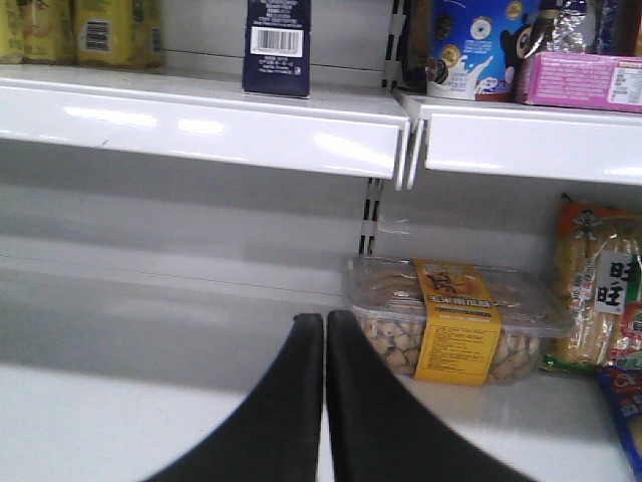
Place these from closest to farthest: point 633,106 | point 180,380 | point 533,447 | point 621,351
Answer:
point 633,106, point 533,447, point 180,380, point 621,351

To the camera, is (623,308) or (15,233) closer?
(623,308)

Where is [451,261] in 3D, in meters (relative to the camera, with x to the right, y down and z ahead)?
(0.171, 0.047, 0.642)

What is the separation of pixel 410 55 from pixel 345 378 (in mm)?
458

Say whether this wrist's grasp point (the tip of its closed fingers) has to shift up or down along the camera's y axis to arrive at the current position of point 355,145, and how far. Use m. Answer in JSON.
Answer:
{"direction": "up", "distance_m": 0.072}

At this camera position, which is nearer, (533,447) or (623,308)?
(533,447)

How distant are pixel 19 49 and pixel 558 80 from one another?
16.16 inches

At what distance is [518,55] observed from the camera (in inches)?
14.71

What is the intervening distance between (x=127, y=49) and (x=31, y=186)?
0.30 metres

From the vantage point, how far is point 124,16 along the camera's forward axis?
0.47m

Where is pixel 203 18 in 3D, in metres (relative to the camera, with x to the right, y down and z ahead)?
(-0.136, -0.241, 0.578)

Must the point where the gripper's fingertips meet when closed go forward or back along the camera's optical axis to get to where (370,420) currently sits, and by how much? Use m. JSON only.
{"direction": "back", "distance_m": 0.047}

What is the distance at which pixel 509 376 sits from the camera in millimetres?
531

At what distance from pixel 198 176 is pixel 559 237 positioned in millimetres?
451

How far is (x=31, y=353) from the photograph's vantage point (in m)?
0.54

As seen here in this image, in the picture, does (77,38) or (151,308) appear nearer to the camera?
(77,38)

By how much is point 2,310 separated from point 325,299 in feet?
1.33

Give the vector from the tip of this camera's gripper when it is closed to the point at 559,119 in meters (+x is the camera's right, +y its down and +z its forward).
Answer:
(0.115, -0.081, 0.119)

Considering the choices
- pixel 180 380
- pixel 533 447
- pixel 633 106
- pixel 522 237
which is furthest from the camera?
pixel 522 237

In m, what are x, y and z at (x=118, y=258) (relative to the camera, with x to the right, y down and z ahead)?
(-0.281, 0.046, 0.693)

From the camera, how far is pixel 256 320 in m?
0.63

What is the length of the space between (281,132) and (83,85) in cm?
11.4

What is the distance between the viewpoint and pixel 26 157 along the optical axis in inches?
26.00

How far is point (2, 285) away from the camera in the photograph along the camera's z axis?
0.67m

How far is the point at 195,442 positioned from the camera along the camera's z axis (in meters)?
0.43

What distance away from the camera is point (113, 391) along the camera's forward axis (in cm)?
48.8

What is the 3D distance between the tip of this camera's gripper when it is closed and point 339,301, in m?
0.56
